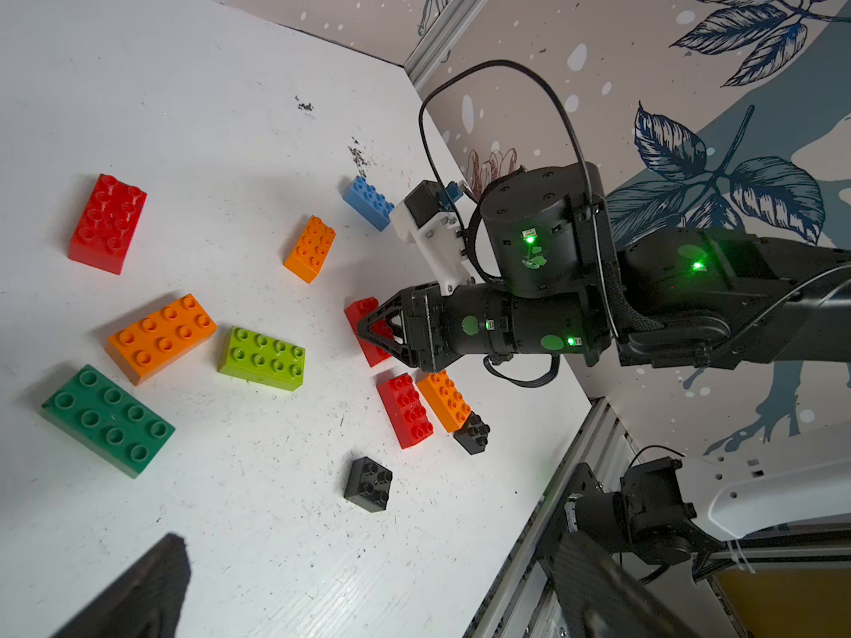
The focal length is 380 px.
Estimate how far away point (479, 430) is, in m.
0.432
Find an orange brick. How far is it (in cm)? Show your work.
Pixel: (152, 343)
Endpoints: (147, 317), (175, 359)
Size in the image = sqrt((175 - 147)^2 + (359 - 317)^2) = 50 px
Actual size: about 3.3 cm
Depth = focal length * actual size / size in the image = 380 * 3.3 / 50 = 25.1 cm
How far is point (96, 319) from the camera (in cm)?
25.9
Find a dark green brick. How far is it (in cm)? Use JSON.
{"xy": [92, 409], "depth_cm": 22.0}
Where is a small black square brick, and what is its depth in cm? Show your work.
Pixel: (368, 480)
Endpoints: (348, 478), (388, 489)
Size in the image = sqrt((388 - 348)^2 + (489 - 478)^2) = 41 px
Actual size: about 3.6 cm
Depth = focal length * actual size / size in the image = 380 * 3.6 / 41 = 33.4 cm
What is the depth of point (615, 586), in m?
0.075
